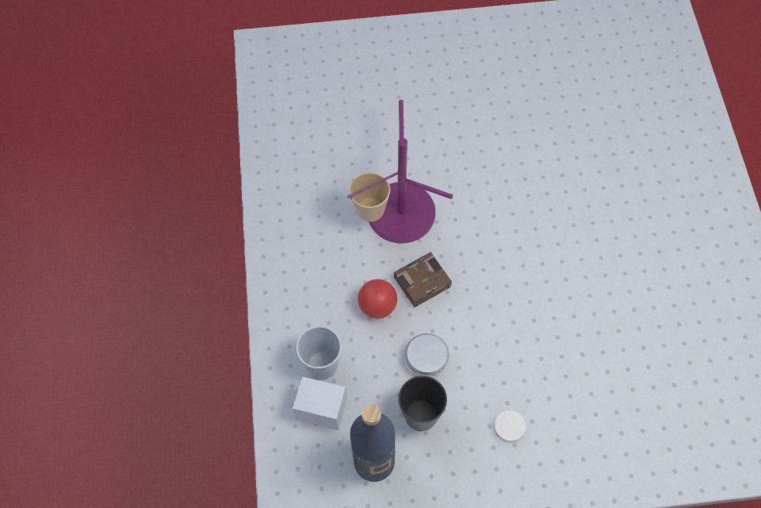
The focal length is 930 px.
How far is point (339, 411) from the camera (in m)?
1.716
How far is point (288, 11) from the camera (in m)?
3.428
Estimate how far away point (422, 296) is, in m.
1.851
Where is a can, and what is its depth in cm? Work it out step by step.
Position in the image: (426, 355)
Opposite edges: (405, 352), (448, 358)
Span in pixels = sqrt((448 - 405)**2 + (358 - 352)**2) = 43 px
Actual span ~ 8.3 cm
Distance = focal length * actual span / span in pixels = 930 * 8.3 / 43 = 179.5 cm
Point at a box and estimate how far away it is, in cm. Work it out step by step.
Position in the image: (422, 279)
Opposite edges: (403, 290), (441, 268)
Span in pixels = sqrt((441 - 403)**2 + (290 - 268)**2) = 44 px
Actual span ~ 9.1 cm
Distance = focal length * actual span / span in pixels = 930 * 9.1 / 44 = 192.3 cm
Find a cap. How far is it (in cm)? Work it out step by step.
Position in the image: (510, 426)
Opposite edges: (502, 440), (516, 413)
Span in pixels = sqrt((516 - 502)**2 + (440 - 413)**2) = 30 px
Actual span ~ 5.9 cm
Distance = focal length * actual span / span in pixels = 930 * 5.9 / 30 = 182.9 cm
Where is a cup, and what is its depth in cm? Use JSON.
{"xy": [422, 402], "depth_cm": 178.0}
